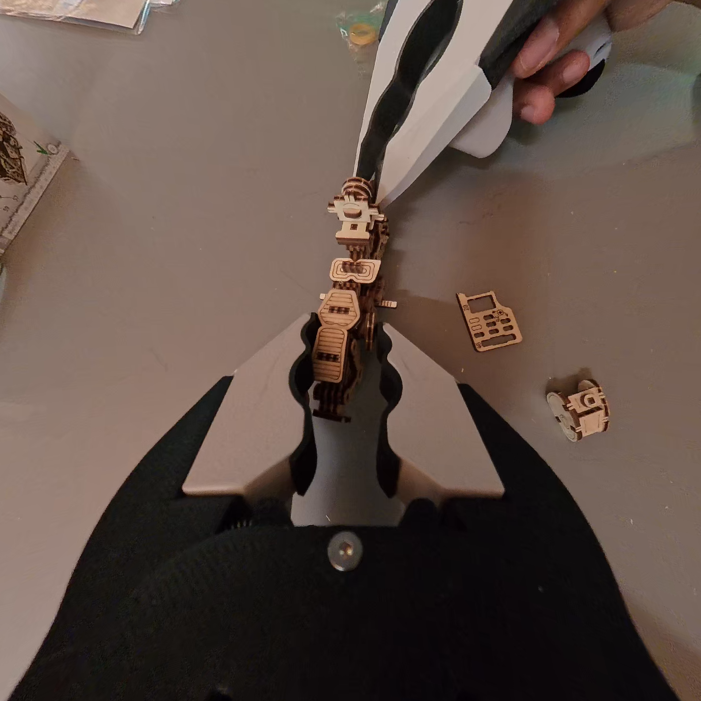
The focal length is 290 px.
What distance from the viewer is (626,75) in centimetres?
21.9

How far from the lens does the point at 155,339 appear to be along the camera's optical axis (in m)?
0.172

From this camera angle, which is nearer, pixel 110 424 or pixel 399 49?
pixel 399 49

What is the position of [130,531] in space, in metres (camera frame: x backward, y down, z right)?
(-0.056, 0.035, -0.042)

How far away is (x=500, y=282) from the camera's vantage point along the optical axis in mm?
183

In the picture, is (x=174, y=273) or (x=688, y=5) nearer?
(x=174, y=273)

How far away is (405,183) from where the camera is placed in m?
0.144

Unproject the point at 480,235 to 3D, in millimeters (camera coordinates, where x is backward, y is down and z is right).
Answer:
(-190, -74, 84)

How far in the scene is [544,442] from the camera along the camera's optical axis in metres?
0.161

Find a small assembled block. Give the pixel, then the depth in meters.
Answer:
[578,411], 0.150 meters

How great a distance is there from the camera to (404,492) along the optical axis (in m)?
0.072

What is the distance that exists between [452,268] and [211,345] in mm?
153

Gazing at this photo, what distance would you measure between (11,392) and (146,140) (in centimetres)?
17.9

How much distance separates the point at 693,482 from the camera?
0.157m

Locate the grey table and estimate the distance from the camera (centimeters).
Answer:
[171, 227], 18.9 centimeters

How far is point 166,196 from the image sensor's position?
194 millimetres

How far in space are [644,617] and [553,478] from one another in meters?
0.160

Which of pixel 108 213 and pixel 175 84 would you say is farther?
pixel 175 84

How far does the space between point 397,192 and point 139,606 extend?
0.167m
